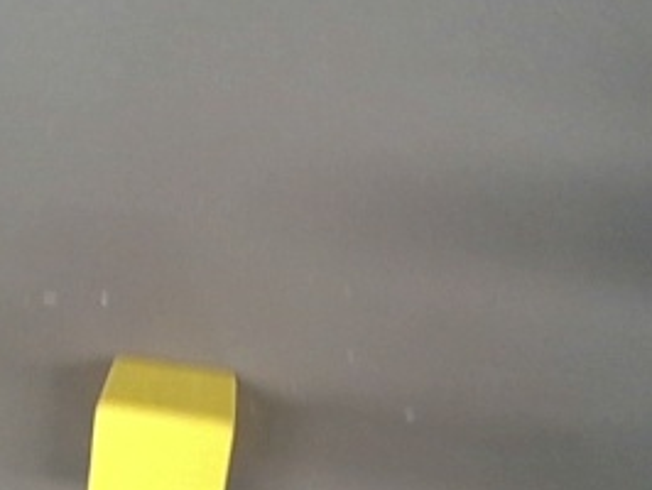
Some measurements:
farther from camera: pixel [398, 378] than the block at [163, 449]?
A. No
B. Yes
B.

how far away is pixel [479, 86] from the camera in this shot
A. 7.1 inches
B. 28.0 inches
C. 14.1 inches
C.

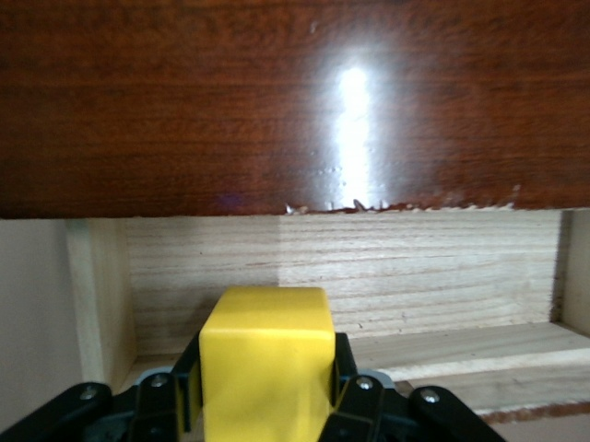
farther from camera: pixel [92, 244] than the yellow block at [266, 365]?
A. No
B. Yes
B.

how far away is pixel [539, 123] from the camera in this shot
A. 3.0 inches
B. 5.8 inches
C. 0.8 inches
D. 1.6 inches
B.

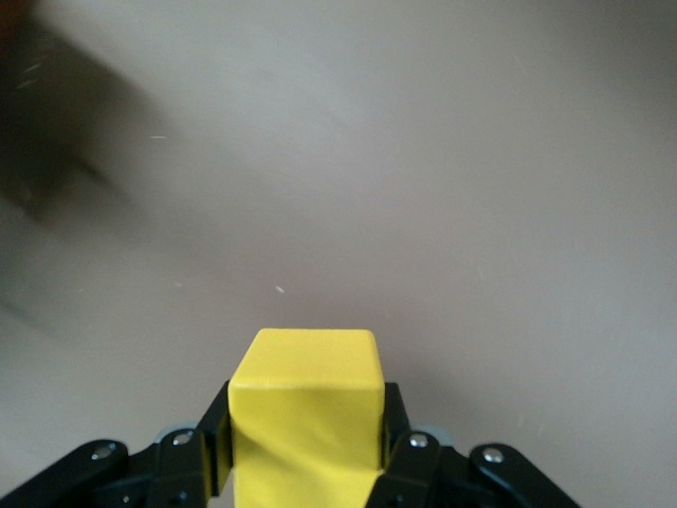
farther from camera: the block at [308, 412] than pixel [389, 289]?
A. No
B. Yes
A.

how far away is pixel [65, 157] from the camera in this shot
A. 15.9 inches
B. 25.6 inches
C. 9.9 inches
A.

